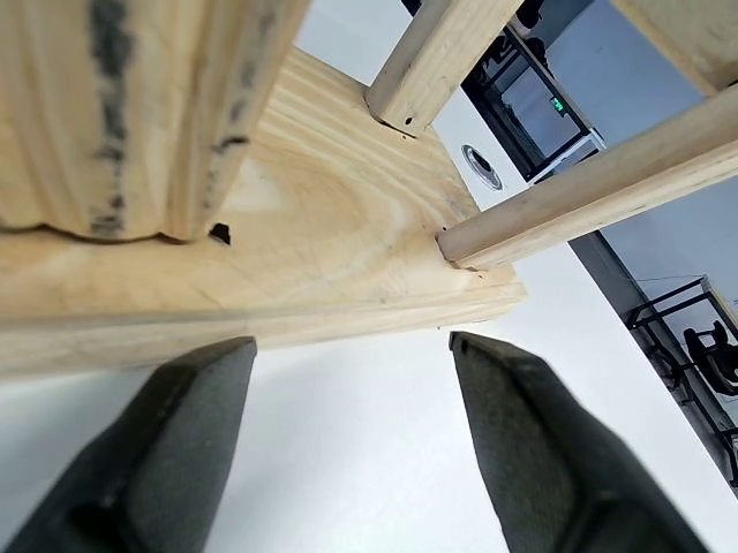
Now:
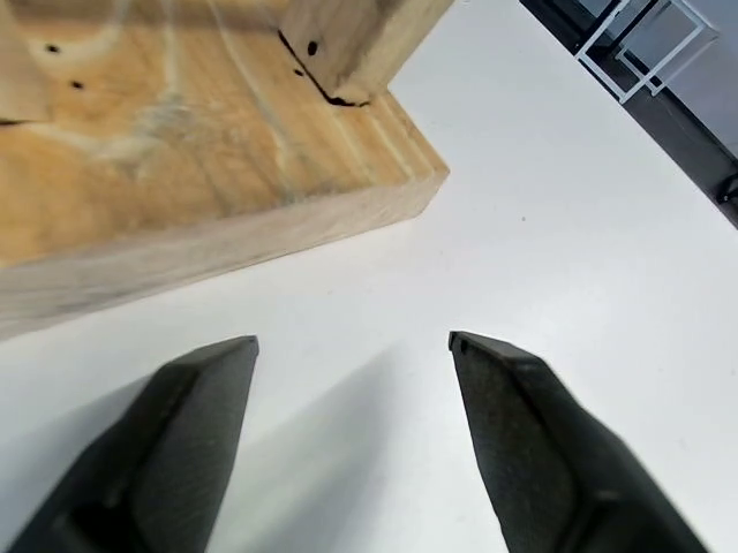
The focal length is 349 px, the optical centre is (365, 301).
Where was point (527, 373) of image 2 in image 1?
on the gripper
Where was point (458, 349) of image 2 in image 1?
on the gripper
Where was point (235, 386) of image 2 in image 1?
on the gripper
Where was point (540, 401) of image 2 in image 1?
on the gripper
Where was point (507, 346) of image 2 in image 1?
on the gripper
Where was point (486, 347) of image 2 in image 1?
on the gripper
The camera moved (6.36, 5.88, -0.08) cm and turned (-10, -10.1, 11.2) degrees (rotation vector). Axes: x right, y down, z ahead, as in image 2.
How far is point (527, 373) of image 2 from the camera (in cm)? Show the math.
Same point in image 1: it moves with the camera, so can't triangulate
Depth ≈ 6.8 cm
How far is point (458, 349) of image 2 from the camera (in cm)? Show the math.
Same point in image 1: it moves with the camera, so can't triangulate
Depth ≈ 9.5 cm
